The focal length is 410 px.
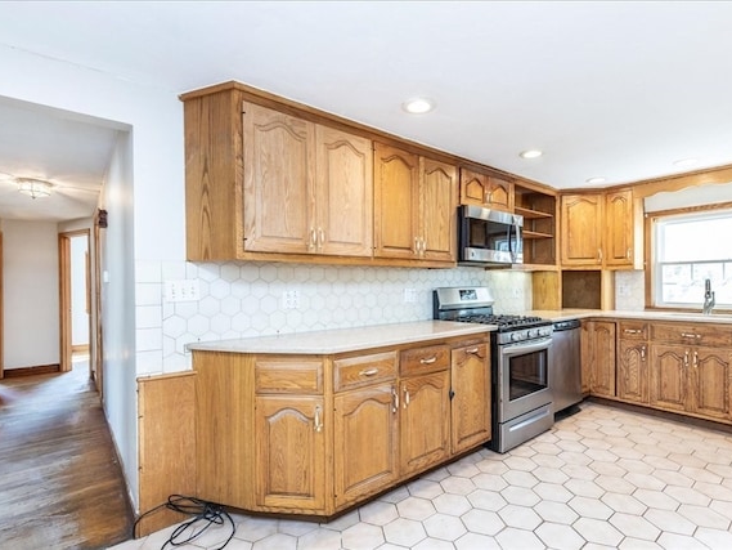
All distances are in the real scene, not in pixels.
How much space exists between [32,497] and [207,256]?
1.77 metres

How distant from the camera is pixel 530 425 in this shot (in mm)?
2977

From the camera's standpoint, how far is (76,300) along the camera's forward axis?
7.78 metres

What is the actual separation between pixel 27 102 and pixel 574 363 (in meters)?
3.99

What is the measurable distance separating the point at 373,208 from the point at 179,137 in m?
1.14

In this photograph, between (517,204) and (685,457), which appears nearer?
(685,457)

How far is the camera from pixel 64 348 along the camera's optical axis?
237 inches

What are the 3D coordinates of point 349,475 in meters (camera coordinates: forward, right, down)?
(2.04, -0.08, 1.01)

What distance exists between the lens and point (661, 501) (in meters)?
2.13

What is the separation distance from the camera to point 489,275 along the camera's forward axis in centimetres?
392

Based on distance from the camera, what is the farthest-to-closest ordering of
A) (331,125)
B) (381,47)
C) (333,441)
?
(331,125) > (333,441) > (381,47)

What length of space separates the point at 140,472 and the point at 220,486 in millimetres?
378

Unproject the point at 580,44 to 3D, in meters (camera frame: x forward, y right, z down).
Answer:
(1.62, 0.87, -0.93)

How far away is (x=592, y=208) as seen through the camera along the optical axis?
4066 mm

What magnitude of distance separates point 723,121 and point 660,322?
5.52 feet

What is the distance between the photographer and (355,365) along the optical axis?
2.07m

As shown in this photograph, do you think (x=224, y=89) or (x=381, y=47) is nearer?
(x=381, y=47)

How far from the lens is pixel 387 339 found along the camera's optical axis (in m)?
2.23

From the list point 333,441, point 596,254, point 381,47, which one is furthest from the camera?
point 596,254

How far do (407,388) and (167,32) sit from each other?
78.5 inches

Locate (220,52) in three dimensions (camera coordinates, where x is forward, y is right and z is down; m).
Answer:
(1.72, -0.61, -0.93)

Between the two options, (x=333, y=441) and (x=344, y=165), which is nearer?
(x=333, y=441)

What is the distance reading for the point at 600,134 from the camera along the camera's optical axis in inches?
103
